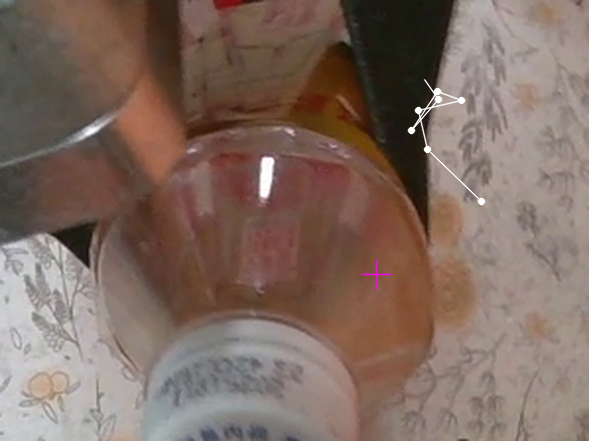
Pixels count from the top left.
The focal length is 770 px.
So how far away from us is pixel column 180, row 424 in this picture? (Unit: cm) 9.4 centimetres.
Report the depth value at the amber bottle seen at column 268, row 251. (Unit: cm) 12.1 centimetres.
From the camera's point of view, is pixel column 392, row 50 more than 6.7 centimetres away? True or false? True
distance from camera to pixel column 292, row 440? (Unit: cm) Approximately 9.5 centimetres.
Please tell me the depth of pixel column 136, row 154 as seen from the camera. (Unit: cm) That's 5.9 centimetres.
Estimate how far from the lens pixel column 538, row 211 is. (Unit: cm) I'd say 46.9 centimetres.
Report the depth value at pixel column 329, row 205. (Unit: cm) It's 12.7 centimetres away.
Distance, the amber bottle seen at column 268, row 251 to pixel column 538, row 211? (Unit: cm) roughly 37.7 centimetres
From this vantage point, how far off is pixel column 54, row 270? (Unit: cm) Depth: 31.0 centimetres.
